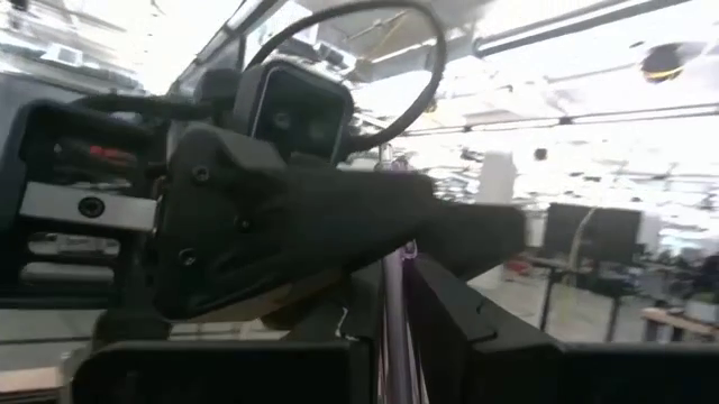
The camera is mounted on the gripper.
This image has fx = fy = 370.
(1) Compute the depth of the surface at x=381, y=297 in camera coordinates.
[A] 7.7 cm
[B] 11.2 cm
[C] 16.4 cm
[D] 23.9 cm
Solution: [A] 7.7 cm
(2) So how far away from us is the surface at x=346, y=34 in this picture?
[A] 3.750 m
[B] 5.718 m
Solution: [A] 3.750 m
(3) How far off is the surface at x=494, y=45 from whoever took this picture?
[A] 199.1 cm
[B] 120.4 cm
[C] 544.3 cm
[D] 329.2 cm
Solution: [D] 329.2 cm
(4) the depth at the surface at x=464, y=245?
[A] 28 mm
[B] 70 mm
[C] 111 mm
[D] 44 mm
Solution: [C] 111 mm
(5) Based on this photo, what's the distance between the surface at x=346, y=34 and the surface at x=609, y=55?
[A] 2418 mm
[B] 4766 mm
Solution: [A] 2418 mm
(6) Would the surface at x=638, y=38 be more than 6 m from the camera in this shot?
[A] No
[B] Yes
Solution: [A] No
